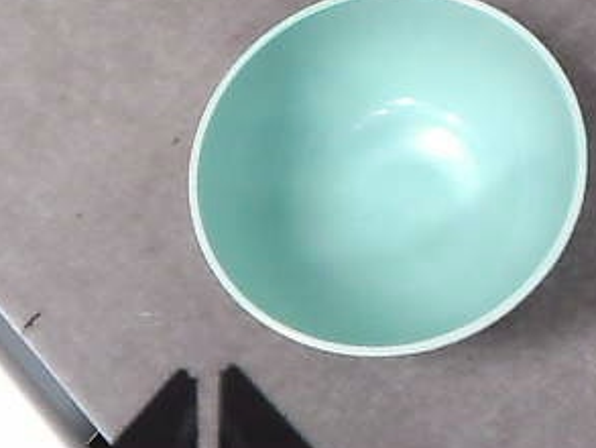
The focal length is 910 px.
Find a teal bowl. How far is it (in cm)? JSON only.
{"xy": [387, 151], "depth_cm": 33.6}
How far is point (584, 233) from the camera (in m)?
0.30
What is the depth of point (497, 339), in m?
0.30
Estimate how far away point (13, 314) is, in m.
0.37
